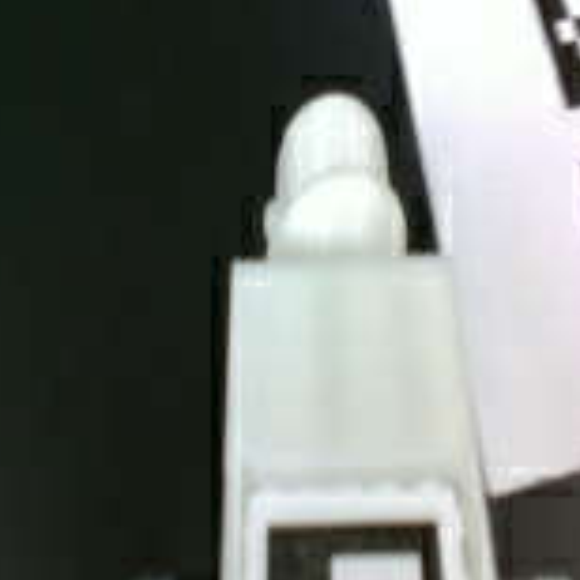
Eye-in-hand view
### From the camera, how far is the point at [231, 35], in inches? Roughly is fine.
I'd estimate 9 inches.

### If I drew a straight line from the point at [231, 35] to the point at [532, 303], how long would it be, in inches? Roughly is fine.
I'd say 5 inches.

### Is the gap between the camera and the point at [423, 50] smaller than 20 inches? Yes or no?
Yes

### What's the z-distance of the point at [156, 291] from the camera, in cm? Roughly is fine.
20 centimeters.

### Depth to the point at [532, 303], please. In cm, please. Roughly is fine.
That's 19 centimeters.

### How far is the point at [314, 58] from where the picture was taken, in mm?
Its depth is about 224 millimeters.

